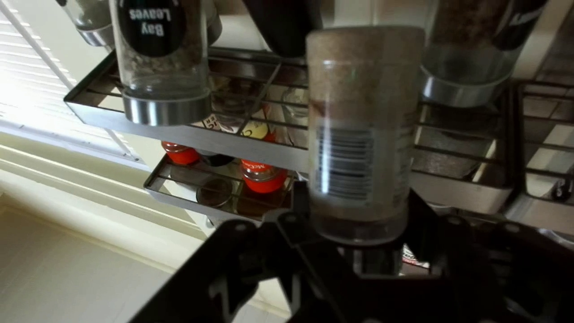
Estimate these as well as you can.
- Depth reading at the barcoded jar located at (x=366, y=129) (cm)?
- About 11.4cm from the camera.
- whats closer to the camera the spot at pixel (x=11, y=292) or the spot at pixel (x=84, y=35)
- That would be the spot at pixel (x=84, y=35).
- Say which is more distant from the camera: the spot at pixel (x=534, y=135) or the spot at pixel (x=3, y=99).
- Farther: the spot at pixel (x=3, y=99)
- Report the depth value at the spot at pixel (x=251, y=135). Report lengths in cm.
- It's roughly 22.2cm from the lens.
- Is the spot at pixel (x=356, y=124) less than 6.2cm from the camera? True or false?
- False.
